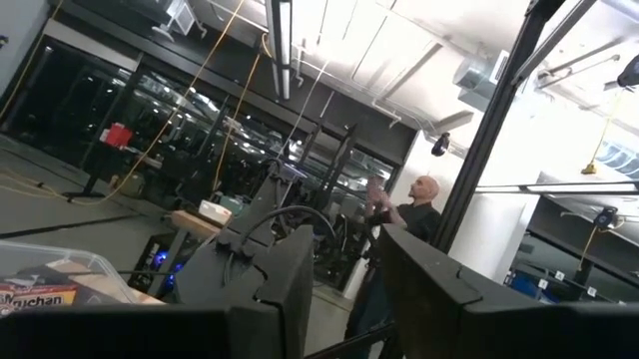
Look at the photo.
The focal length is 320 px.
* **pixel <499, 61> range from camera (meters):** 2.68
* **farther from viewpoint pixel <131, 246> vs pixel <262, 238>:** pixel <131, 246>
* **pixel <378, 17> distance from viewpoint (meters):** 3.19
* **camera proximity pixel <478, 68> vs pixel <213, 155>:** pixel <478, 68>
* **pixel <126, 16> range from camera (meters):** 4.76
